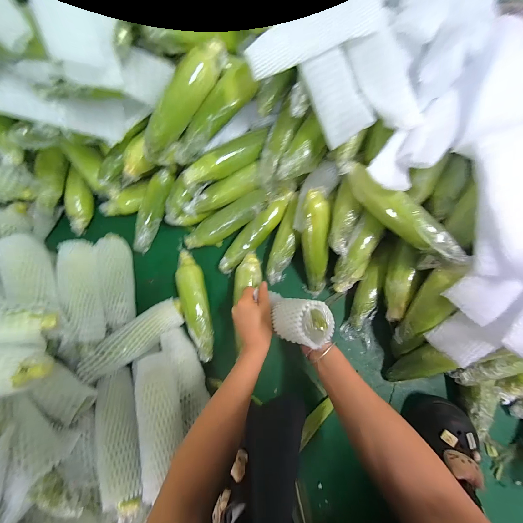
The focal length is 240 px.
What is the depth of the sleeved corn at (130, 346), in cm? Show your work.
Edge pixels: (78, 376), (180, 308)
Physical size ≈ 24.8 cm
Apparent size = √((180 - 78)² + (376 - 308)²) = 123 px
Depth = focal length · physical size / apparent size = 240 · 24.8 / 123 = 48.4 cm
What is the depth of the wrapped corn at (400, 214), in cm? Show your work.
Edge pixels: (347, 165), (465, 264)
Physical size ≈ 25.4 cm
Apparent size = √((465 - 347)² + (264 - 165)²) = 154 px
Depth = focal length · physical size / apparent size = 240 · 25.4 / 154 = 39.6 cm
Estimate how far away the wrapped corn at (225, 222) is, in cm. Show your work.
Edge pixels: (187, 248), (266, 194)
Physical size ≈ 21.6 cm
Apparent size = √((266 - 187)² + (248 - 194)²) = 96 px
Depth = focal length · physical size / apparent size = 240 · 21.6 / 96 = 54.0 cm
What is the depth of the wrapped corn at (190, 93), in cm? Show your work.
Edge pixels: (221, 40), (145, 155)
Physical size ≈ 24.9 cm
Apparent size = √((221 - 145)² + (155 - 40)²) = 138 px
Depth = focal length · physical size / apparent size = 240 · 24.9 / 138 = 43.3 cm
